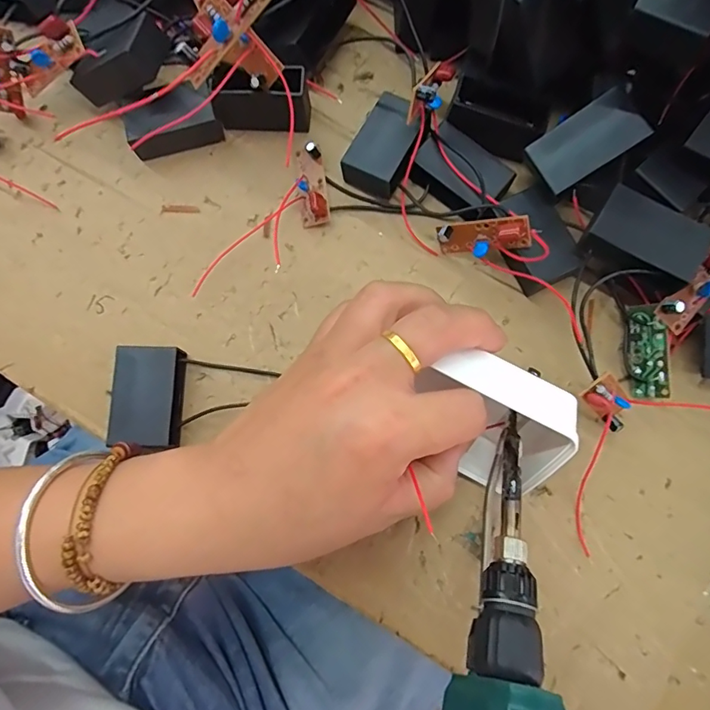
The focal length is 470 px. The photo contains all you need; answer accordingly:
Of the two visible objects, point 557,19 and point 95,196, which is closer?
point 557,19

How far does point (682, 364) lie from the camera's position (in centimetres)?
23.6

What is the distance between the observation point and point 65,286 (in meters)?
0.248

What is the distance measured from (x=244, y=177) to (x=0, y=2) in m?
0.171

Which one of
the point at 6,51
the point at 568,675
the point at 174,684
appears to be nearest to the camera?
the point at 568,675

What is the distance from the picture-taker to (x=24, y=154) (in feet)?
0.865

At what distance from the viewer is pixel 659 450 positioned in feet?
0.744

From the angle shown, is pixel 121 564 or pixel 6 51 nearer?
pixel 121 564

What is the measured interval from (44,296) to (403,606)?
238 mm

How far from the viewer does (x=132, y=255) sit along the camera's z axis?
25.1 cm

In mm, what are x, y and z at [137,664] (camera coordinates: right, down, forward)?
(-132, 188, 286)

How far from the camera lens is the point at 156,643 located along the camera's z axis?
29.9 centimetres

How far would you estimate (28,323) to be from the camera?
24.5cm

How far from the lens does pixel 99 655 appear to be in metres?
0.288

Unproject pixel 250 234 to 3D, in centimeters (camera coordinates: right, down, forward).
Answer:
(-5.4, -6.3, 24.5)

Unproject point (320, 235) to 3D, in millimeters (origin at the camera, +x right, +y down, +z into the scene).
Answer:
(-18, -63, 251)

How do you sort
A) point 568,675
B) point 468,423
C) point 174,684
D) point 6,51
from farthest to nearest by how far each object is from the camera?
point 174,684
point 6,51
point 568,675
point 468,423

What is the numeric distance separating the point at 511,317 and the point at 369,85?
15.6 cm

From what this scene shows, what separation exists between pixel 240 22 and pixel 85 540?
0.202 m

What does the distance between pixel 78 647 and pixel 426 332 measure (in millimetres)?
303

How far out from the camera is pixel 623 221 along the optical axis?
0.209 metres

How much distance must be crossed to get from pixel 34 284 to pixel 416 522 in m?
0.232
